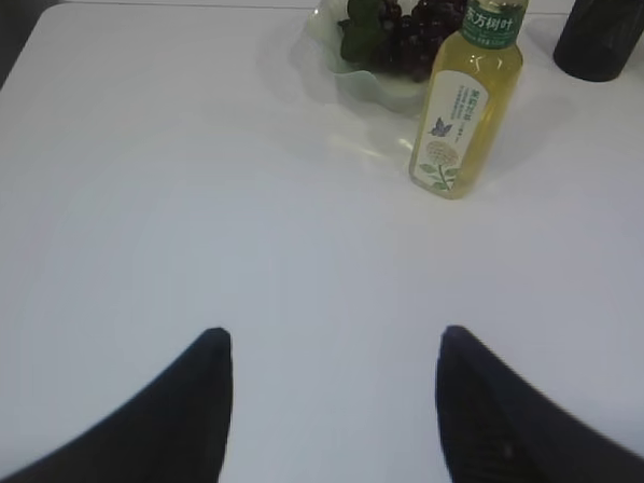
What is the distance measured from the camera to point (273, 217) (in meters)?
0.444

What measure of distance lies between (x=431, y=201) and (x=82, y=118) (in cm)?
33.9

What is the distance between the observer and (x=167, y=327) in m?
0.376

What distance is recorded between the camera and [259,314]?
38.7 centimetres

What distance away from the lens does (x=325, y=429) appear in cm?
33.8

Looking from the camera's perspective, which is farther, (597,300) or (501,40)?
(597,300)

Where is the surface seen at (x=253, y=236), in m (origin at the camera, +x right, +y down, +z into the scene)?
(-0.056, -0.004, 0.430)

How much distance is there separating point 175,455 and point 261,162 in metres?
0.417

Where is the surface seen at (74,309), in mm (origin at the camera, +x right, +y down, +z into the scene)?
(-175, 48, 381)

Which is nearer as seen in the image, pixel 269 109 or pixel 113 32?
pixel 269 109

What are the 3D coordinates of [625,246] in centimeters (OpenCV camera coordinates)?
(25.3, 0.4, 44.5)

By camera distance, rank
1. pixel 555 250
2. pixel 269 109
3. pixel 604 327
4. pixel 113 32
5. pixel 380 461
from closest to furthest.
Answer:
pixel 380 461 < pixel 604 327 < pixel 555 250 < pixel 269 109 < pixel 113 32

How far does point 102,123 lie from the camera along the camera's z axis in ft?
1.659

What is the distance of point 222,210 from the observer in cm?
44.6

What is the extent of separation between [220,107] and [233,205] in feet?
0.439

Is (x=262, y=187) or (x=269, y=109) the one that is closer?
(x=262, y=187)

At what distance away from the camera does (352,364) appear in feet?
1.200

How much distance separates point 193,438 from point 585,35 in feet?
2.020

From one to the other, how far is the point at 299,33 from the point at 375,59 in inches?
4.76

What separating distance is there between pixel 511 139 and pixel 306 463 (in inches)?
14.33

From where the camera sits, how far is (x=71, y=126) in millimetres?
500

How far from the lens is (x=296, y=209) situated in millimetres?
450

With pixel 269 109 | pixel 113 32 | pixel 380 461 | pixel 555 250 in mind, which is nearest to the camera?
pixel 380 461
